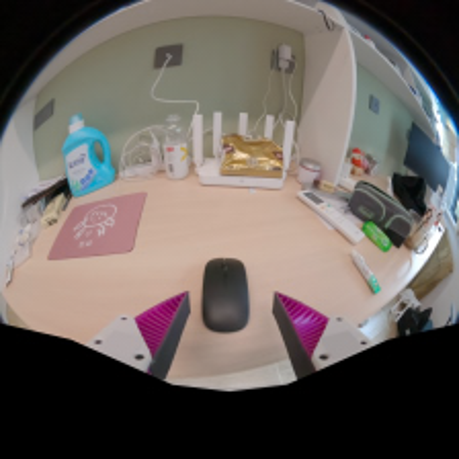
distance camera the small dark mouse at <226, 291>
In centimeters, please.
21.0 centimeters

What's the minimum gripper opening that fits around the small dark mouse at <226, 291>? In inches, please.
2.1 inches

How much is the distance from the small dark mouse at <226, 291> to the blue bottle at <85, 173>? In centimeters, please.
54.2 centimeters

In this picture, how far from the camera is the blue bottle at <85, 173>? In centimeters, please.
39.4 centimeters

